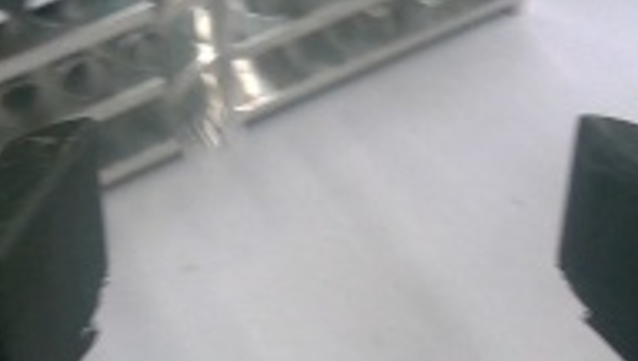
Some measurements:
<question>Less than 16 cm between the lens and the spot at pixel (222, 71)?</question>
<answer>No</answer>
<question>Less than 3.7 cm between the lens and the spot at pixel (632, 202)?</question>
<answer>No</answer>
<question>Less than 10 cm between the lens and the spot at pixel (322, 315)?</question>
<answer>No</answer>
